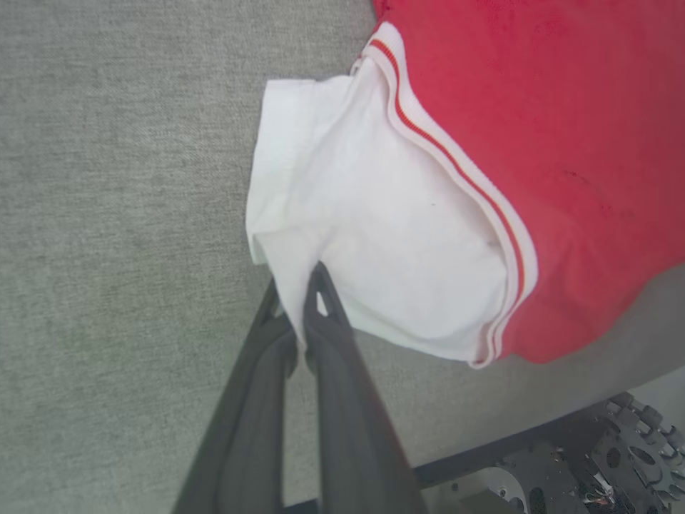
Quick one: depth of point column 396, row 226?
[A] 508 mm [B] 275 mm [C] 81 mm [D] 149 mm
D
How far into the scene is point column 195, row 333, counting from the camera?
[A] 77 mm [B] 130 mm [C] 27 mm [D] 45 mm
B
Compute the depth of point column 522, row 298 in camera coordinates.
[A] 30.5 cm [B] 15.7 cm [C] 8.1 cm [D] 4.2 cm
B
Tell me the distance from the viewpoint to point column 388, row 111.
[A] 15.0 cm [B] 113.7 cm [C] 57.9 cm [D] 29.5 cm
A
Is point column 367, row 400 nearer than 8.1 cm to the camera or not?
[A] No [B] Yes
B
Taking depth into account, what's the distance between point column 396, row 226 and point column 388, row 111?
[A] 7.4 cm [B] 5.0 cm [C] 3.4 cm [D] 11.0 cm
B
